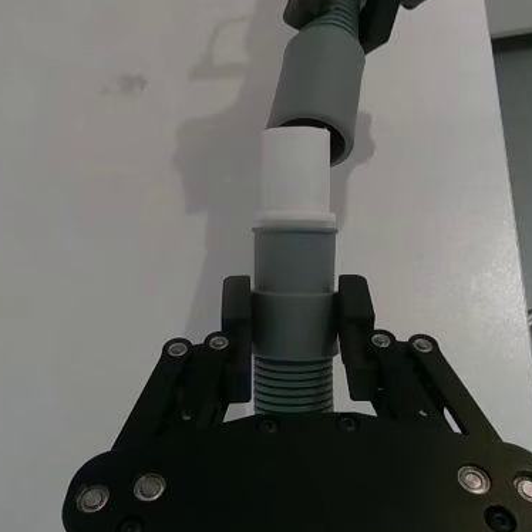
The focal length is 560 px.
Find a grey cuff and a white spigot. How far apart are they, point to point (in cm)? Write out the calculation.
Grey cuff: pixel (293, 259), depth ≈ 16.9 cm
White spigot: pixel (296, 175), depth ≈ 17.2 cm
Gap across the image ≈ 2.6 cm
Depth gap = 17.2 − 16.9 = 0.3 cm
Distance = √(gap across the image² + depth gap²) = √(2.6² + 0.3²) = 2.6 cm
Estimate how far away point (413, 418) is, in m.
0.137
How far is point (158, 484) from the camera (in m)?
0.111
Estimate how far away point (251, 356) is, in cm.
15.8
